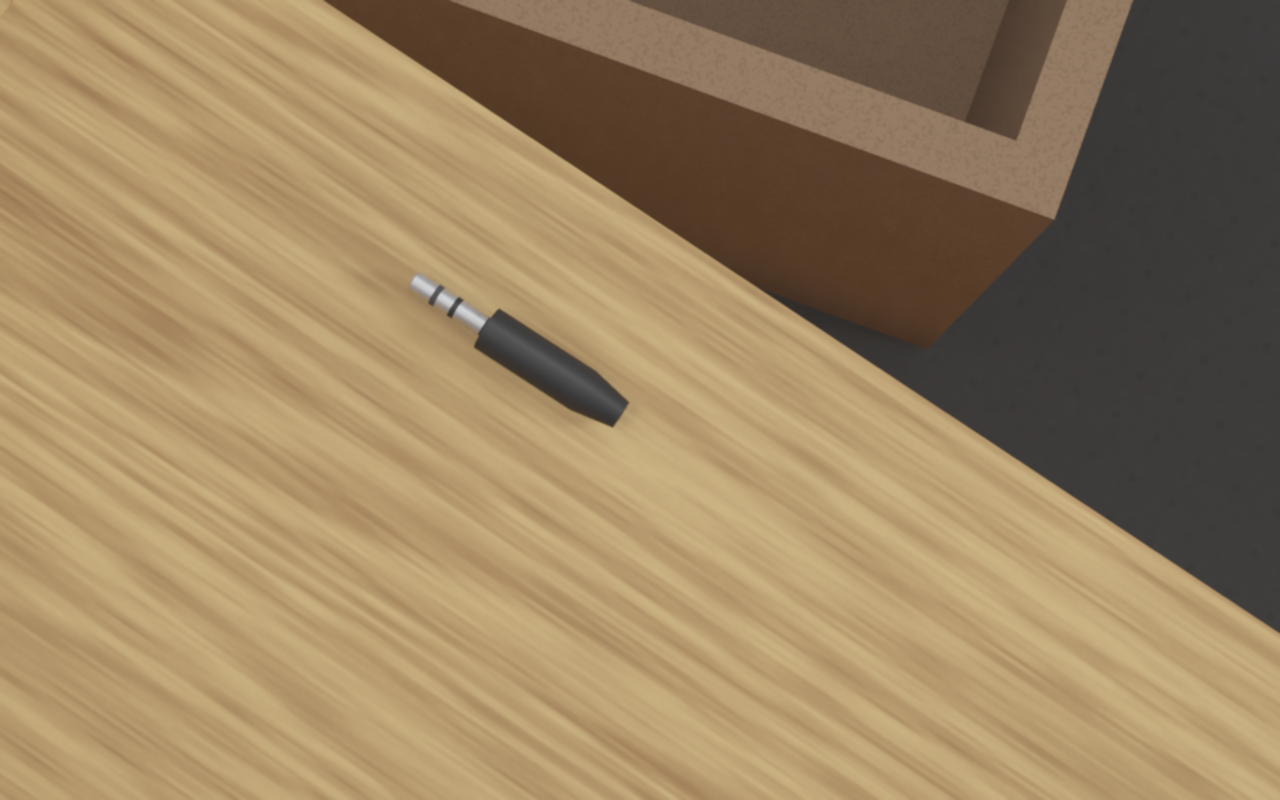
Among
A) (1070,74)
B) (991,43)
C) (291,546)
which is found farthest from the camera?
(991,43)

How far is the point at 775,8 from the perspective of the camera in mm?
703

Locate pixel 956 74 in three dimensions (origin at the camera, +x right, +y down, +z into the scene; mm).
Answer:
(88, -91, 701)

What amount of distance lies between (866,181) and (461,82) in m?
0.10

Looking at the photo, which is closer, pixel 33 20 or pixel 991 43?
pixel 33 20

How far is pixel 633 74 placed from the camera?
48.7 centimetres

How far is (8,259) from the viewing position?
39.6 centimetres

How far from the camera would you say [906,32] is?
0.70 m

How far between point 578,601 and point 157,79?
0.11 m

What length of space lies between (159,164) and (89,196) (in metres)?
0.01

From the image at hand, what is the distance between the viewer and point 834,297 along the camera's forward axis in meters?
0.67

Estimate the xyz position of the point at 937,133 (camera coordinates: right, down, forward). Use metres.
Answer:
(0.057, -0.051, 0.479)

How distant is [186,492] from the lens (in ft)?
1.29

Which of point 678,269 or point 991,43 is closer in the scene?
point 678,269

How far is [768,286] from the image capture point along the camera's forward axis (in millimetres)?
690

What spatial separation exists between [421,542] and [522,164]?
0.202 ft

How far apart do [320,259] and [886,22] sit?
1.113ft

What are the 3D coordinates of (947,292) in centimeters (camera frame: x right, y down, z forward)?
(7.3, -2.6, 59.7)

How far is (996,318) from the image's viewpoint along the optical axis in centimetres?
69.7

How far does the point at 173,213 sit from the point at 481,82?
0.17 m

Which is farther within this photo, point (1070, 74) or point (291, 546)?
point (1070, 74)

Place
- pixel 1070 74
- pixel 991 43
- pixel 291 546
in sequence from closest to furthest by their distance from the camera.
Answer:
pixel 291 546 < pixel 1070 74 < pixel 991 43

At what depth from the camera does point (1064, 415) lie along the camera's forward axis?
0.69 m
